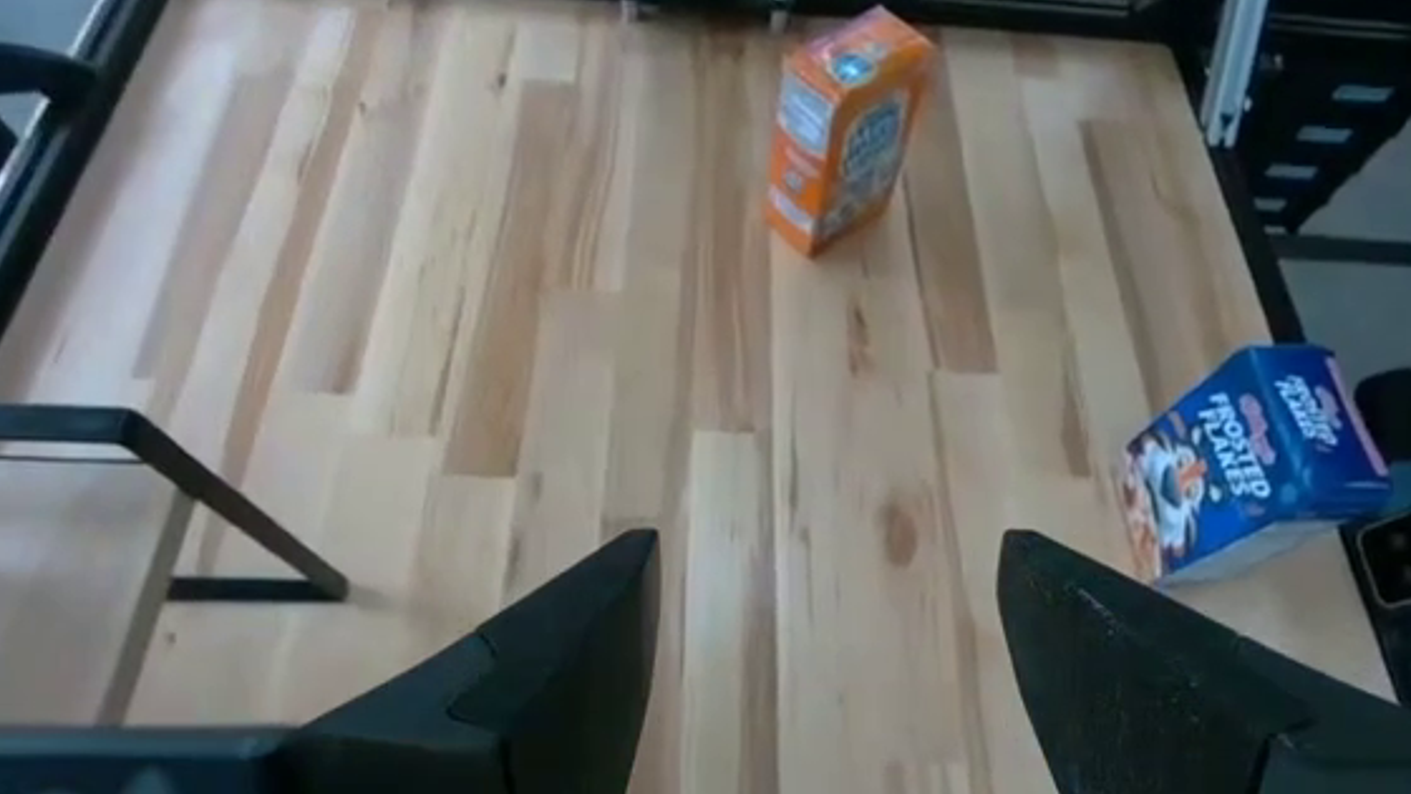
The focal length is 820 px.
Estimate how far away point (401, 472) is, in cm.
41.5
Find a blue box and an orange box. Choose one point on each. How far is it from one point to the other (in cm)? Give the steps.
Blue box: at (1256, 467), depth: about 34.5 cm
Orange box: at (857, 71), depth: about 40.3 cm
Gap in the image plane: about 25.2 cm
Depth gap = 40.3 - 34.5 = 5.8 cm
Distance = sqrt(gap in the image plane^2 + depth gap^2) = sqrt(25.2^2 + 5.8^2) = 25.9 cm
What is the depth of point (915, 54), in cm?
41.9
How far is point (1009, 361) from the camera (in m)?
0.483
